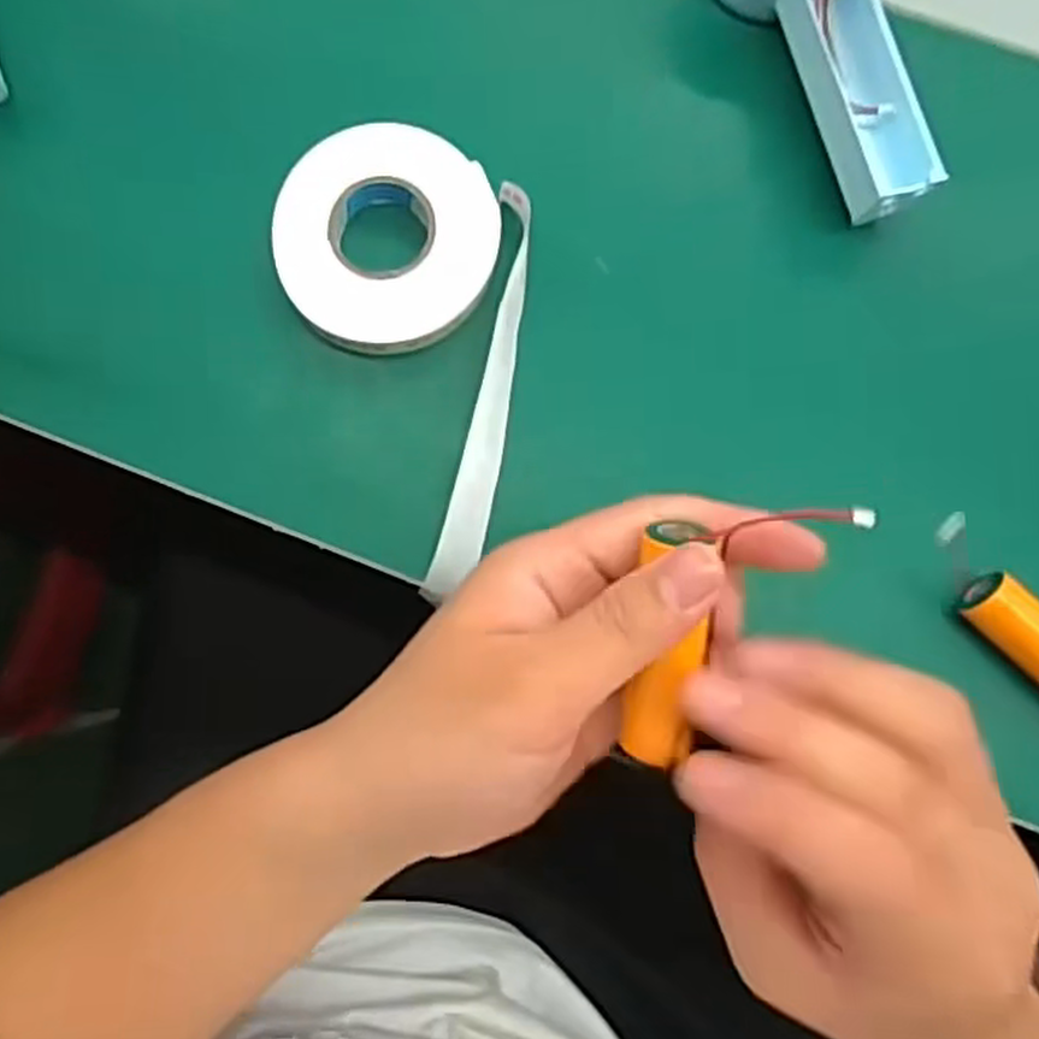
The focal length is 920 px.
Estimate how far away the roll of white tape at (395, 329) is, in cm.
36.7
